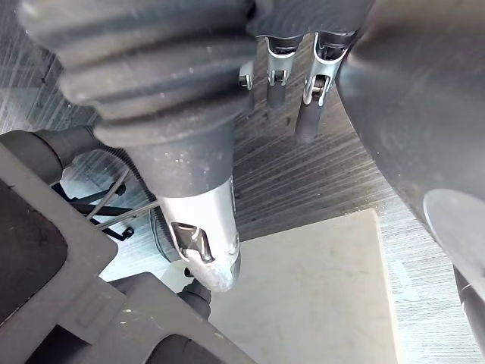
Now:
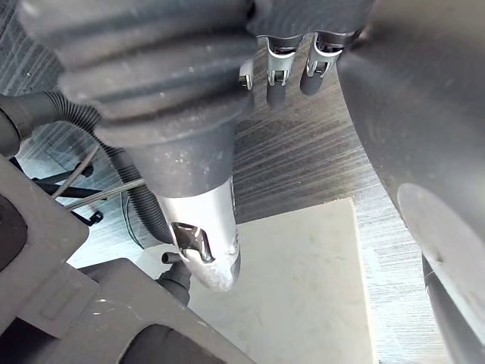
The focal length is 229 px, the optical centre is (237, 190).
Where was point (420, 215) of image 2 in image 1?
moved
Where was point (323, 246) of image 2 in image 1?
[345, 260]
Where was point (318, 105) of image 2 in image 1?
[333, 119]
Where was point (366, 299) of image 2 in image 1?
[392, 316]
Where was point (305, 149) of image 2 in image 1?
[322, 161]
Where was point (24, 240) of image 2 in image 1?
[65, 257]
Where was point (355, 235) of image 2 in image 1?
[378, 248]
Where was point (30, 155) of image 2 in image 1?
[71, 176]
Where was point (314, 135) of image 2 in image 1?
[331, 147]
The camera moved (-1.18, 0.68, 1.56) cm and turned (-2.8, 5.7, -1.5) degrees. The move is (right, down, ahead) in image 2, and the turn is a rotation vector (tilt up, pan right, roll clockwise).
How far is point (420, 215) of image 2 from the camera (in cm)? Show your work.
Same point in image 1: it moved, so can't triangulate
Depth ≈ 6.0 cm
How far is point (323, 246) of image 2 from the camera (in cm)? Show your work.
Same point in image 1: (345, 260)
Lens distortion: small
Without the rotation = (345, 260) rotated by (2.8, -5.7, 1.5) degrees = (315, 248)
Parallax in x = 315 - 323 = -8 px, too small to triangulate
Depth ≈ 52.6 cm
